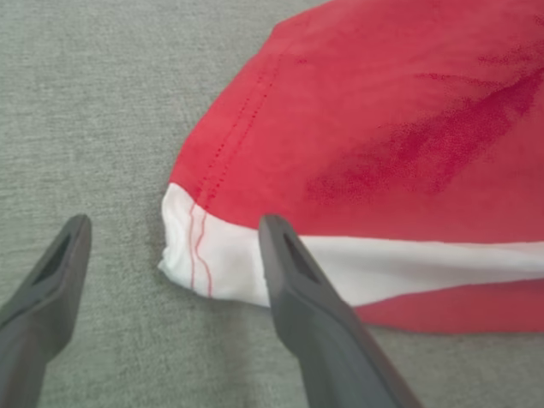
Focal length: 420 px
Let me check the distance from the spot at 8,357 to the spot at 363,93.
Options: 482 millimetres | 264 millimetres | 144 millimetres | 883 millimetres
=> 144 millimetres
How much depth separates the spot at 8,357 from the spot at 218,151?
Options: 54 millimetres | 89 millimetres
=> 89 millimetres
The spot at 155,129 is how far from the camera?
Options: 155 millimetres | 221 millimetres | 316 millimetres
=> 155 millimetres
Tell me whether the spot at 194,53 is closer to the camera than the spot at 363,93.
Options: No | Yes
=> No
